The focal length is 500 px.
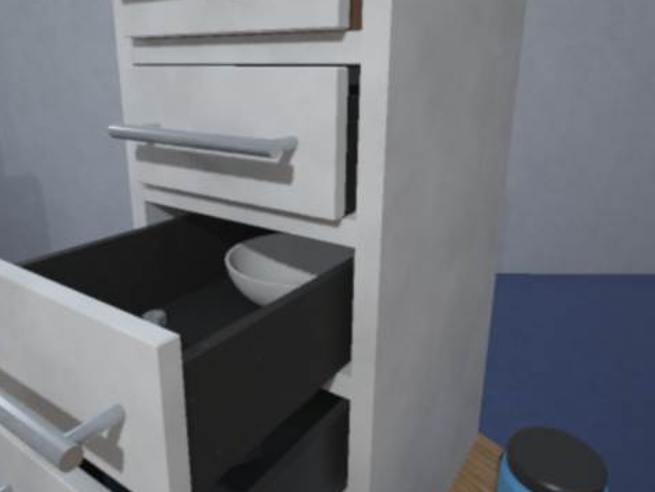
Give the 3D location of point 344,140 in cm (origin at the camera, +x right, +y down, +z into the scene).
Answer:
(1.0, -6.5, 30.1)

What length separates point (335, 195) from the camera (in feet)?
0.998

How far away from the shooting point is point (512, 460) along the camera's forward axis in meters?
0.414

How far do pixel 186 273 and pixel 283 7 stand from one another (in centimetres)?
25.9

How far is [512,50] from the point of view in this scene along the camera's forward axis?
0.473 meters

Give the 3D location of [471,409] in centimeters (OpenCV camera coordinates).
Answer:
(16.6, 18.6, 60.0)

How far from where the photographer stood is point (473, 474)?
0.599 metres

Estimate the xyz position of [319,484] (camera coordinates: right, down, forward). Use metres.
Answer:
(-0.006, 0.166, 0.366)

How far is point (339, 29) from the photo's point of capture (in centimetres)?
28.5

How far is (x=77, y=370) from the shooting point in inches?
9.99

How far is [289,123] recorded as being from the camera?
307 millimetres

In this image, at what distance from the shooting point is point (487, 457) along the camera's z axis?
624 mm

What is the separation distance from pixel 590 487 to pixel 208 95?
1.297 ft

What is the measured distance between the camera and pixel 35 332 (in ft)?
0.885
